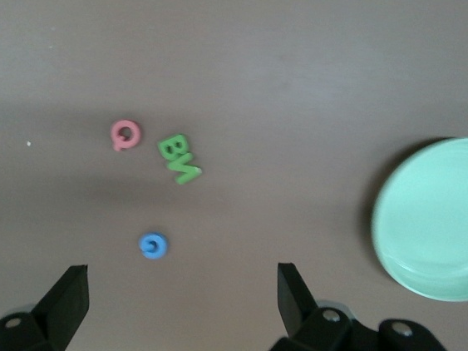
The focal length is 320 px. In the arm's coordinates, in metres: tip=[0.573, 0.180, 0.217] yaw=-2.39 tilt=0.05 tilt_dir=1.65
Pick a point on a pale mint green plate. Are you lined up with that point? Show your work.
Pale mint green plate: at (421, 210)
Where the gripper would land: (198, 175)
Gap right in the image ≈ 0.270 m
Gap up in the image ≈ -0.045 m
Image right, in the arm's axes = (cos(yaw), sin(yaw)) = (cos(-2.39), sin(-2.39)) = (-0.731, -0.683)
Image up, in the arm's axes = (-sin(yaw), cos(yaw)) = (0.683, -0.731)
Move = gap right × image right + gap up × image up = 0.270 × (-0.731, -0.683) + (-0.045) × (0.683, -0.731) = (-0.228, -0.152) m
Goal = tip + move = (0.573, 0.180) + (-0.228, -0.152) = (0.345, 0.028) m
Distance to move = √((-0.228)² + (-0.152)²) = 0.274 m
Lined up (within 0.02 m)? 0.274 ≥ 0.02, so no
